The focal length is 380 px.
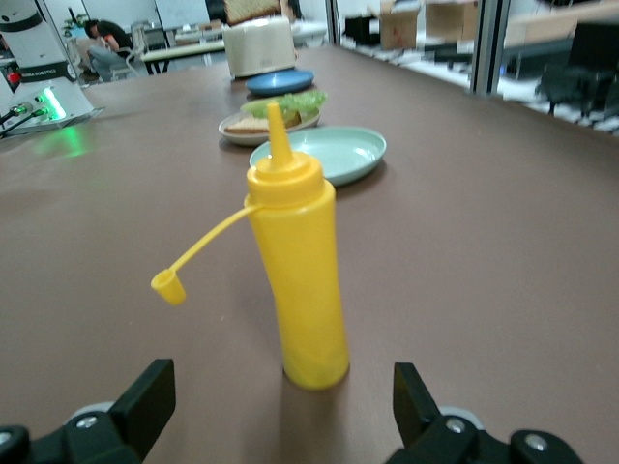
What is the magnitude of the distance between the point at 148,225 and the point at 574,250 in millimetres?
461

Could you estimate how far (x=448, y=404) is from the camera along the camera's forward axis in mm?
226

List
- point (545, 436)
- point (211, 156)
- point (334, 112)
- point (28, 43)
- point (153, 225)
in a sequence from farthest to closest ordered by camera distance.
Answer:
point (28, 43) → point (334, 112) → point (211, 156) → point (153, 225) → point (545, 436)

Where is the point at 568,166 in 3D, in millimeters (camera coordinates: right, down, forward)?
(320, -83, 463)

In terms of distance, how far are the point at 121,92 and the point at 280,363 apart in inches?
55.84

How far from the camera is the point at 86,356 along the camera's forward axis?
298 mm

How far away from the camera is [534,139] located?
1.788ft

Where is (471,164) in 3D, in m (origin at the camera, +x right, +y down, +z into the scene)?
(0.214, -0.092, 0.499)

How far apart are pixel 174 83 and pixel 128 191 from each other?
968 millimetres

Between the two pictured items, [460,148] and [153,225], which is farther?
[460,148]

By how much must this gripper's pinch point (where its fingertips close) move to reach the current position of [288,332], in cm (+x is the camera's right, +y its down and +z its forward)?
(-0.3, -0.1, 5.9)

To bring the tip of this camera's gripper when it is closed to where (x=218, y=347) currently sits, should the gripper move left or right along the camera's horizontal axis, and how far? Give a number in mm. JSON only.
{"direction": "left", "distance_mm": 62}

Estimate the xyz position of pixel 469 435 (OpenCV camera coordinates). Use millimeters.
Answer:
(42, 54, 99)

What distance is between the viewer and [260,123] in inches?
27.59

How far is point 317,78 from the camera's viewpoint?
1113 millimetres

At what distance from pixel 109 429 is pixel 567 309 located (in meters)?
0.300

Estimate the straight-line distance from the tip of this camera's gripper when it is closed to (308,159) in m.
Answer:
0.097

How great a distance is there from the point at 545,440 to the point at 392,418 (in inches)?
5.67

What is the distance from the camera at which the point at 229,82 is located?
1248 mm

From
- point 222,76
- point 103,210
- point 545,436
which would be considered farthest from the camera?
point 222,76

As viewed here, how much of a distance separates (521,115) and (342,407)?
0.615 m

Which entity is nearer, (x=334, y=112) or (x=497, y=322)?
(x=497, y=322)

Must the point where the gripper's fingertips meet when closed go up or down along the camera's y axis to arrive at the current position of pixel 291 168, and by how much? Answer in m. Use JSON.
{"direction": "up", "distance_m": 0.090}

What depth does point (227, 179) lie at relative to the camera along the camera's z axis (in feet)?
1.845

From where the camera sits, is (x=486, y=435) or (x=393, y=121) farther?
(x=393, y=121)

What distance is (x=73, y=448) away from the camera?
9.6cm

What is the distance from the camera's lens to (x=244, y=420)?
236 millimetres
